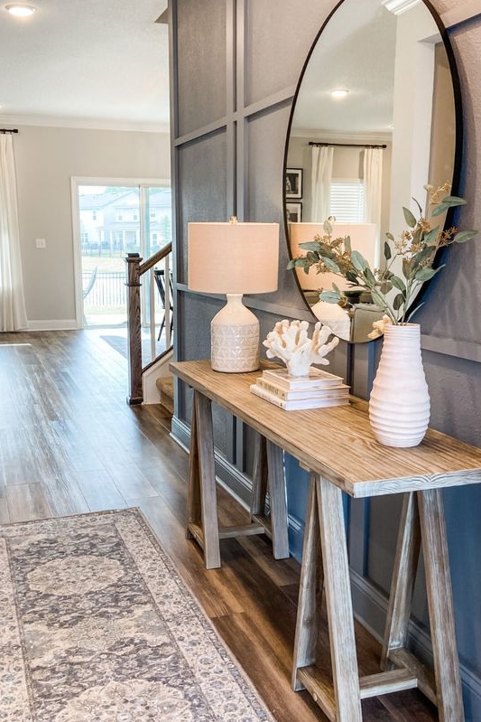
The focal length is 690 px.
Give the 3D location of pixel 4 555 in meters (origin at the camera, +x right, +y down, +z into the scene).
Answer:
(-0.92, 0.75, 2.65)

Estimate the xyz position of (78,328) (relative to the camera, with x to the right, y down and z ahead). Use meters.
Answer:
(-2.18, -0.44, 9.29)

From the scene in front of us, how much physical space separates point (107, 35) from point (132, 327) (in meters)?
2.17

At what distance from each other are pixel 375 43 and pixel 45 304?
7.74 meters

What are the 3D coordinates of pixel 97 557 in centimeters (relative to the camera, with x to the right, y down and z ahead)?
(-55, 75, 262)

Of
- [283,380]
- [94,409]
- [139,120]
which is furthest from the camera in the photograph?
[139,120]

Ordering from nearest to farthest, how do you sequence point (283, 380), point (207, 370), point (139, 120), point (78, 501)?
point (283, 380), point (207, 370), point (78, 501), point (139, 120)

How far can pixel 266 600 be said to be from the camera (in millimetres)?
2348

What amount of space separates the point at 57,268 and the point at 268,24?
22.5ft

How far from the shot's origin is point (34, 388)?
5.66m

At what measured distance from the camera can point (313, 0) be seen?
239 centimetres

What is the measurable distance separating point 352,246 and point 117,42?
399 centimetres

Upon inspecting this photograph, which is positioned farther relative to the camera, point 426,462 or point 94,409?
point 94,409

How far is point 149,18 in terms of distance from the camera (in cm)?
474

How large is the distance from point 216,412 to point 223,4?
6.42 ft

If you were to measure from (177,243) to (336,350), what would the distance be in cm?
205

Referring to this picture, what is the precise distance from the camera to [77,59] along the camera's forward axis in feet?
19.1

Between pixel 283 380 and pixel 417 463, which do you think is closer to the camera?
pixel 417 463

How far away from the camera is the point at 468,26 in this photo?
5.36 feet

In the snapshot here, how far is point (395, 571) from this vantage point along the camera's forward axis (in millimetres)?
1852

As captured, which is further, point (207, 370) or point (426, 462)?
point (207, 370)

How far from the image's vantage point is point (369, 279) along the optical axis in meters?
1.71

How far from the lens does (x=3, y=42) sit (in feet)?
17.5
